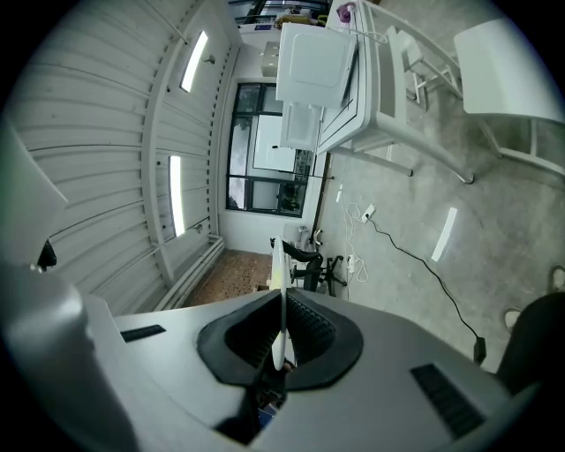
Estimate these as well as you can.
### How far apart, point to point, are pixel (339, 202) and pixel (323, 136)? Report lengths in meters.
about 1.69 metres

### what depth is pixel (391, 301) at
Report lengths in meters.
about 0.85 metres

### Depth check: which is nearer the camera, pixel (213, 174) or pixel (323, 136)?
pixel (323, 136)

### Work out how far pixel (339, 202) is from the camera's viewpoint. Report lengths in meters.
about 2.24 metres

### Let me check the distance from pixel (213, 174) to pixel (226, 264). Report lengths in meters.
about 2.25 metres

